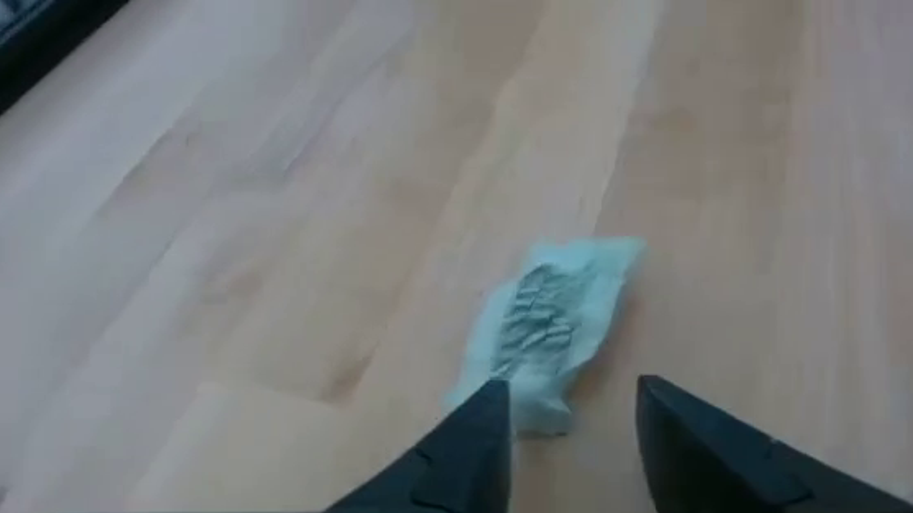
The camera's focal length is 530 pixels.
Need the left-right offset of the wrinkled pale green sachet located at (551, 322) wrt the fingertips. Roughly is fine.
Left by 3 mm.
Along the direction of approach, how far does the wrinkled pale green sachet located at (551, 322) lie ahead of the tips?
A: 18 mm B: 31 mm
A
